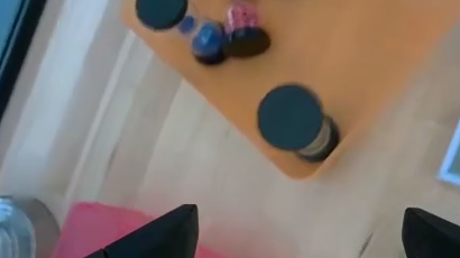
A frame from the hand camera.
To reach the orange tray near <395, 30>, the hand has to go right.
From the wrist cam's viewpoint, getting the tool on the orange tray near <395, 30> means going up.
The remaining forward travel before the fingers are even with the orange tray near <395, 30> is 25.0 centimeters.
